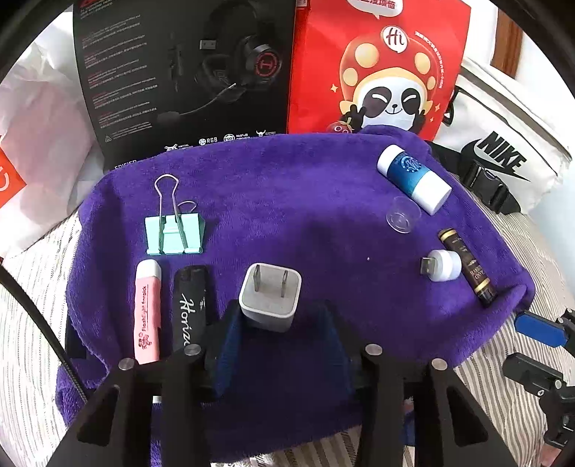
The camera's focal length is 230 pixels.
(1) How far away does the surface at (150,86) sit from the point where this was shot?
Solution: 149 millimetres.
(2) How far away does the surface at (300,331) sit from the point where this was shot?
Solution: 120 millimetres.
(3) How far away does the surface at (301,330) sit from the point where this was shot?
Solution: 120 millimetres.
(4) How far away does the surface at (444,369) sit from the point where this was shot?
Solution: 57 millimetres.
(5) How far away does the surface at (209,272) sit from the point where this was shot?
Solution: 138 millimetres.
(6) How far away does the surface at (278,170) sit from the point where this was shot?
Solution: 200 millimetres.
